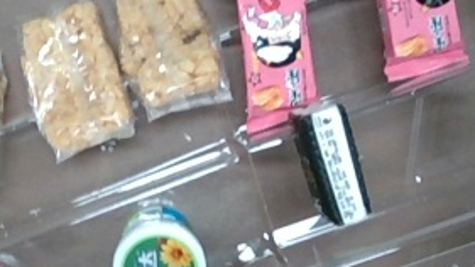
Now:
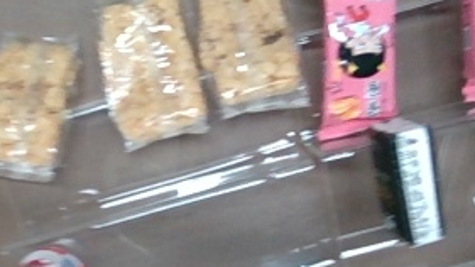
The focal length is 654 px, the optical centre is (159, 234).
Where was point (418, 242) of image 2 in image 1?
[346, 222]
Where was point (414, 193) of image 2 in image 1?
[337, 172]
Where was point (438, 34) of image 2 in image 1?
[357, 19]
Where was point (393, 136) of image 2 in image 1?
[308, 117]
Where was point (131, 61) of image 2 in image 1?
[53, 73]
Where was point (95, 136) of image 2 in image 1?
[27, 150]
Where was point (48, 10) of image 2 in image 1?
out of view
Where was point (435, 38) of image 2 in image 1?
[354, 23]
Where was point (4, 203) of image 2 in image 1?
out of view
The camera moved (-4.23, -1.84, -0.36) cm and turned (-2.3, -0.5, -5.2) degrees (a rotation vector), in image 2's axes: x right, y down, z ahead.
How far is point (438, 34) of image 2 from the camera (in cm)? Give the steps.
In image 1: (357, 19)
Lens distortion: small
With the camera's turn undone = (357, 19) rotated by (2.3, 0.5, 5.2) degrees = (386, 8)
Parallax in x = 386 - 438 = -52 px
Pixels from centre = 386 - 159 = 227 px
Depth = (focal length * move right - pixels from centre * move ahead) / parallax = (654 * (-4.23) - 227 * (-0.36)) / (-52) = (-2766.42 - (-81.72)) / (-52) = -2684.7 / (-52) = 51.6 cm
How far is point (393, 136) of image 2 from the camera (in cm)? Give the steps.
In image 1: (308, 117)
Lens distortion: small
With the camera's turn undone = (308, 117) rotated by (2.3, 0.5, 5.2) degrees = (326, 104)
Parallax in x = 326 - 393 = -67 px
Pixels from centre = 326 - 159 = 167 px
Depth = (focal length * move right - pixels from centre * move ahead) / parallax = (654 * (-4.23) - 167 * (-0.36)) / (-67) = (-2766.42 - (-60.12)) / (-67) = -2706.3 / (-67) = 40.4 cm
